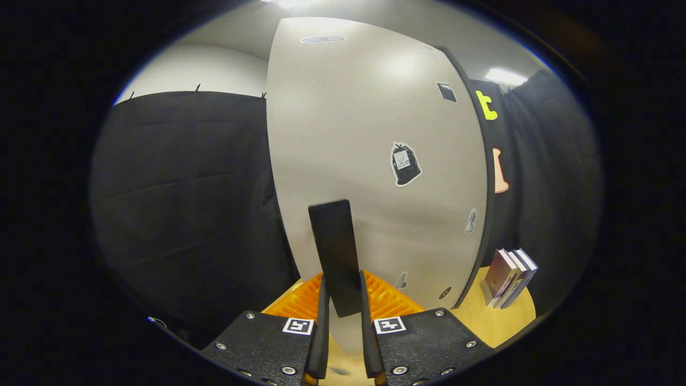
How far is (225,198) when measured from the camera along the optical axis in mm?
781

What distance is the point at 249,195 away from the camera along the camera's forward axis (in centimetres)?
92.2

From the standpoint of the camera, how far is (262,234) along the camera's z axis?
964mm

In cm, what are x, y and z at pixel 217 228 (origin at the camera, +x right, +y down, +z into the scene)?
(-69.2, 20.2, 70.6)

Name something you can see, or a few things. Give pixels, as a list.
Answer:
- ceiling light (504, 76)
- books (508, 275)
- white cabinet door (375, 139)
- wooden table (482, 321)

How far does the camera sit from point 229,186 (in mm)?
807

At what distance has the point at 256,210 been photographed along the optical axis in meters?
0.953

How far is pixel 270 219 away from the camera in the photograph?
1.031m

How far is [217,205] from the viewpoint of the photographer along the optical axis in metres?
0.732

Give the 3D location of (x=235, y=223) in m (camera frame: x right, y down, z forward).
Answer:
(-0.637, 0.186, 0.809)

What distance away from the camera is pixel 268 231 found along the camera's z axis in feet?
3.284
